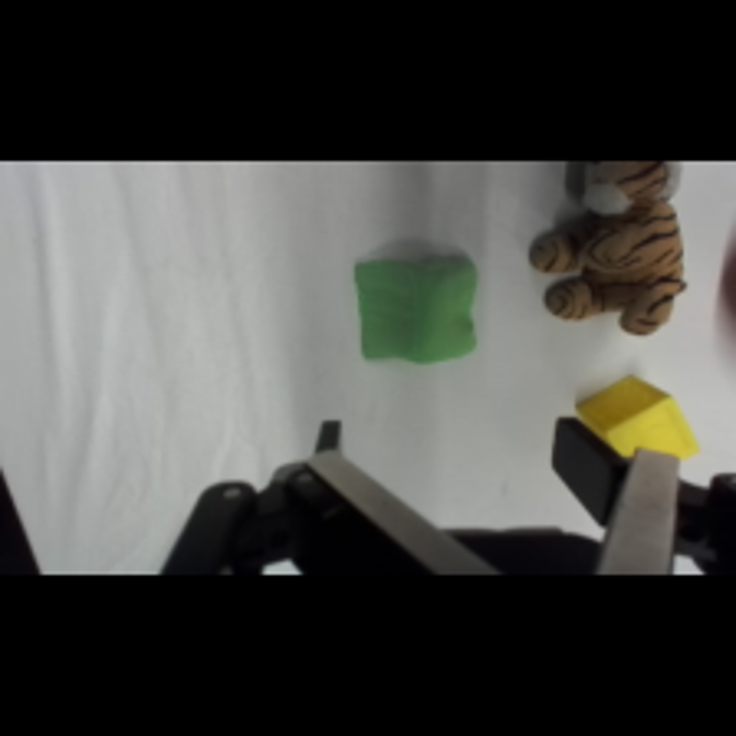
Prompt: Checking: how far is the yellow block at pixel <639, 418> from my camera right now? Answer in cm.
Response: The depth is 30.4 cm.

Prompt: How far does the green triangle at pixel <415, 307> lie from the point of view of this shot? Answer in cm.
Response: Close to 29.3 cm.

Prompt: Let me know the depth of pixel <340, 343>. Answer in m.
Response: It's 0.347 m away.

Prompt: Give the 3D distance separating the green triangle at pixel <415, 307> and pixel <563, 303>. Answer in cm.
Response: roughly 12.0 cm

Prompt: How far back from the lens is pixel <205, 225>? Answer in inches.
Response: Depth: 12.7 in.

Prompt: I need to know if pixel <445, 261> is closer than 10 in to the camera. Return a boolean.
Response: False

